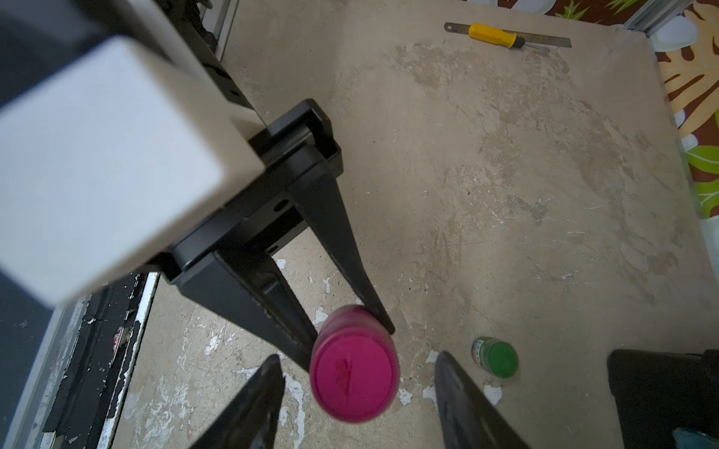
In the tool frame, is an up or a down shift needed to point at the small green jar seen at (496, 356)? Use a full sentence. In the gripper's own frame, pointing straight at the small green jar seen at (496, 356) requires the gripper to move down.
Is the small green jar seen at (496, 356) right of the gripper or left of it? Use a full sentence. The lateral correction needed for the small green jar seen at (496, 356) is to the right.
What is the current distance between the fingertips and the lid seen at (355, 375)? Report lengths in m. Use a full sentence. Measured at the fingertips, my distance to the lid seen at (355, 375) is 0.005m.
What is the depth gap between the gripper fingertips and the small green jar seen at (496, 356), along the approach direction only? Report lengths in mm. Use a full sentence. The gripper's remaining advance to be level with the small green jar seen at (496, 356) is 112mm.
